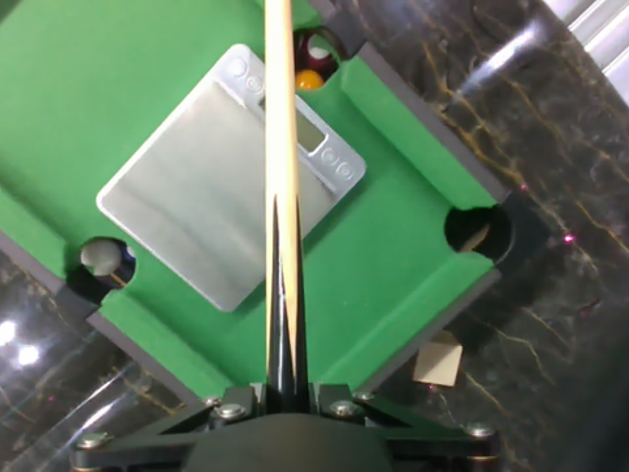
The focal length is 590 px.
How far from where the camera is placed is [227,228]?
34.6cm

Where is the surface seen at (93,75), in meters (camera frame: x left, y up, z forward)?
(0.126, 0.091, 0.334)

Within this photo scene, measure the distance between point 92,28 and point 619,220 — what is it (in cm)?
37.5

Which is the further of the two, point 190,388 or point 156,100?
point 190,388

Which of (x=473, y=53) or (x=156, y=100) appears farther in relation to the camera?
(x=473, y=53)

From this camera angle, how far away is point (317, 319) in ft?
1.233

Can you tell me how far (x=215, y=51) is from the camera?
33.6cm

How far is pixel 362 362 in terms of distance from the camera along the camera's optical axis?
37.2 cm

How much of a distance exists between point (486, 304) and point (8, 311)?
1.129ft

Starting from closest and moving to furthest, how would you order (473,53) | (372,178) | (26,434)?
(372,178)
(473,53)
(26,434)

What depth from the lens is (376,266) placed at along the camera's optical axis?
14.63 inches

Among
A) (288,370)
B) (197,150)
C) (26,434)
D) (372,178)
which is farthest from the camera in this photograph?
(26,434)

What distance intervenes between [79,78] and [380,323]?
232 mm

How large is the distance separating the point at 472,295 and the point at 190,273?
0.171 m

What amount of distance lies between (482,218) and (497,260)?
0.030 meters

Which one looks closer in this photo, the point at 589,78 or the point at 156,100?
the point at 156,100

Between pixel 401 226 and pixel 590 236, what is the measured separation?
0.529ft

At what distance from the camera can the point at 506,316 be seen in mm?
444

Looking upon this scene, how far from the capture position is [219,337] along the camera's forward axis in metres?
0.372

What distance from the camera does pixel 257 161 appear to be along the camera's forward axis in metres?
0.339

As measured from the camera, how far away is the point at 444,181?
349mm

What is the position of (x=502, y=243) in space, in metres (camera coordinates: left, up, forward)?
(-0.114, -0.004, 0.363)

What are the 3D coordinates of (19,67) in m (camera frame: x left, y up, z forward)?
(0.166, 0.095, 0.329)
